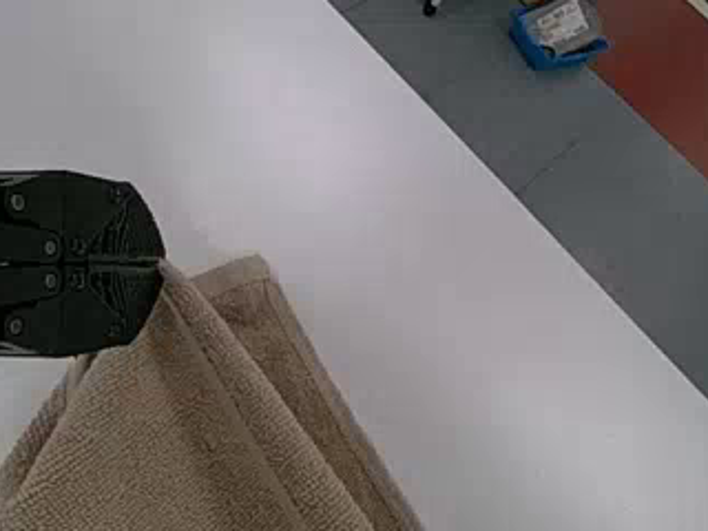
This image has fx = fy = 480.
What's the range from the camera to the spot at (308, 308)? -> 26.9 cm.
Along the viewing direction, how far away is the spot at (505, 127)? -> 157.9 cm.
Of the spot at (618, 189) and the spot at (512, 386), which lies nearer to the camera? -> The spot at (512, 386).
Is it more than 60 cm from the camera to the spot at (171, 178)? Return a boolean. -> False
Going by depth from the camera, is the spot at (686, 317) the nearer one relative to the spot at (414, 452)? Return a boolean. -> False
Estimate, in the real 3D scene, the distance from the spot at (505, 127) to the spot at (414, 452). -> 150.1 cm.
